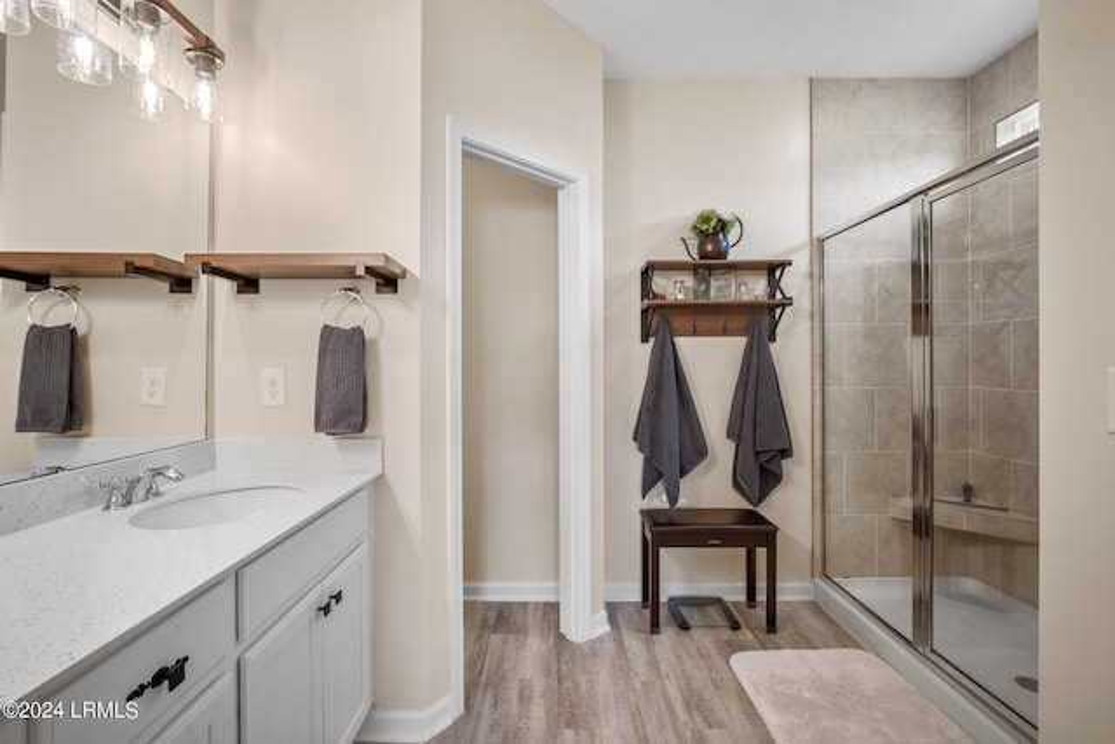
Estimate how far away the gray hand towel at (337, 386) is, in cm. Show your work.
Endpoints: (344, 327), (340, 435)
Real size ≈ 34.6 cm
Size in pixels = √((344 − 340)² + (435 − 327)²) = 108 px
Focal length ≈ 510 px
Distance from the camera = focal length × real size ÷ size in pixels = 510 × 34.6 ÷ 108 = 163.4 cm
